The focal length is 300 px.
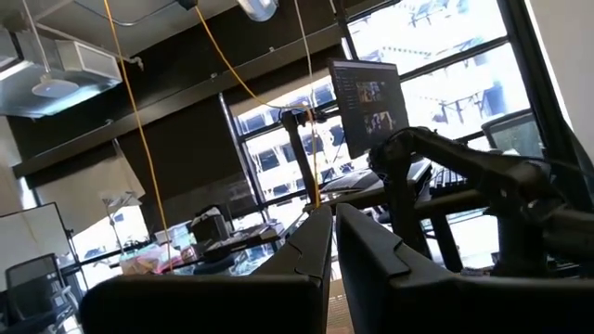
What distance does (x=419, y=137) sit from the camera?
1.841 ft

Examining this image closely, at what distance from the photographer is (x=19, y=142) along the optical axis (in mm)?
3752

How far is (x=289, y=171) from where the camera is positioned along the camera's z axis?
3.363m

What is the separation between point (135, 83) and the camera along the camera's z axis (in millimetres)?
3485

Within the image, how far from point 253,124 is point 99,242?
2.394 metres

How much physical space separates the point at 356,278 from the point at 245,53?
3475mm

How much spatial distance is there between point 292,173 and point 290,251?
329.7 cm

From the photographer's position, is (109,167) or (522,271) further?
(109,167)

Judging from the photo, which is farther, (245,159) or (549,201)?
(245,159)

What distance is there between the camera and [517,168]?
43.2 centimetres

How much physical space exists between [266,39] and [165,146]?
1.655 metres

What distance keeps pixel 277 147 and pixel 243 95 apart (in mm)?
694

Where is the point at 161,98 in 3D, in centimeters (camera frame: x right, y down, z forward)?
(-157.3, -81.5, 341.0)

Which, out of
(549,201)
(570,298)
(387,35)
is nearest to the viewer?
(570,298)

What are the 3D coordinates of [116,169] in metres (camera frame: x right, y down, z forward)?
(-2.184, -0.010, 3.553)

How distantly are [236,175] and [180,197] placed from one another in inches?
27.99

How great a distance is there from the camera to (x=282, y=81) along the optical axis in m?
3.229

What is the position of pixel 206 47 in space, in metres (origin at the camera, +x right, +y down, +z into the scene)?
(-1.038, -1.362, 3.324)

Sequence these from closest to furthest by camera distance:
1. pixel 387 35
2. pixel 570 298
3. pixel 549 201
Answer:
pixel 570 298 → pixel 549 201 → pixel 387 35

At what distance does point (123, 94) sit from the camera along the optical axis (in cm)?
353.1

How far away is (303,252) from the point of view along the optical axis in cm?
6.9

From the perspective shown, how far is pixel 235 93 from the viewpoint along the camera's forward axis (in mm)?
3317

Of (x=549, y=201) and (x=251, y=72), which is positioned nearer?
(x=549, y=201)
